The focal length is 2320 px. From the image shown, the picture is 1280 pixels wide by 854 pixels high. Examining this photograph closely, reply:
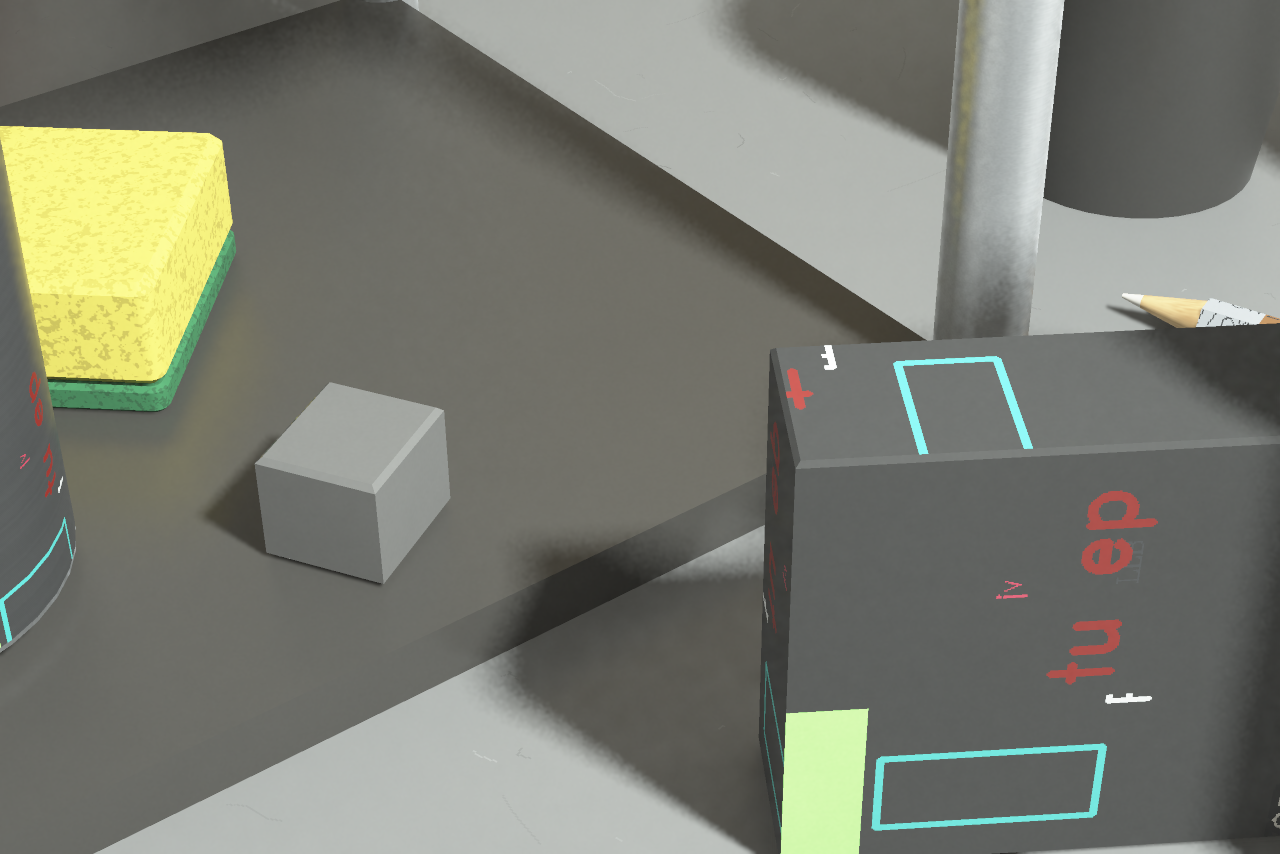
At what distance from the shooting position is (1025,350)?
337 mm

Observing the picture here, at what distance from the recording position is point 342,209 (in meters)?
0.502

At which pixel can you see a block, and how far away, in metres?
(354, 482), 0.388 metres

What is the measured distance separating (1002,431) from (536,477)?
125mm

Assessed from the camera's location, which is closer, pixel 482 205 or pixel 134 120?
pixel 482 205

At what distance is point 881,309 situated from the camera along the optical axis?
490mm

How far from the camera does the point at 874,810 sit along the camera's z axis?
0.355 metres

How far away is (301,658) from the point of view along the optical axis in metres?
0.384

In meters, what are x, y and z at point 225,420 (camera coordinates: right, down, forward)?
(-0.079, -0.001, 0.439)

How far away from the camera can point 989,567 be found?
328mm

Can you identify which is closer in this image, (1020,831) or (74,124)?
(1020,831)

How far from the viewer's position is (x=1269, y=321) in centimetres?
46.9

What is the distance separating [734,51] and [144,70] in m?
0.147

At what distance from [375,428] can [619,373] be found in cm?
6.7

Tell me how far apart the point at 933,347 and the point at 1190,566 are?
1.90 inches

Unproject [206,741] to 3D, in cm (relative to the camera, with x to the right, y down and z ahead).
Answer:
(-6.9, 5.0, 36.9)

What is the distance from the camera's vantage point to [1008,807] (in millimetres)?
357

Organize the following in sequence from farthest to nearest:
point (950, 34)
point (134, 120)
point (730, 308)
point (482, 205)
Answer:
point (950, 34), point (134, 120), point (482, 205), point (730, 308)
